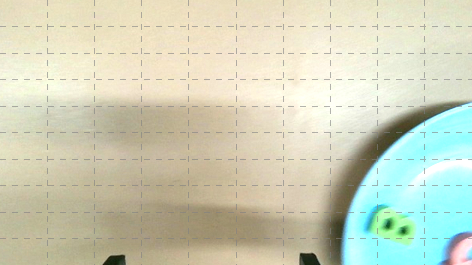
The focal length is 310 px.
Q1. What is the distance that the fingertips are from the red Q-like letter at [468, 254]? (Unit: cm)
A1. 19.2 centimetres.

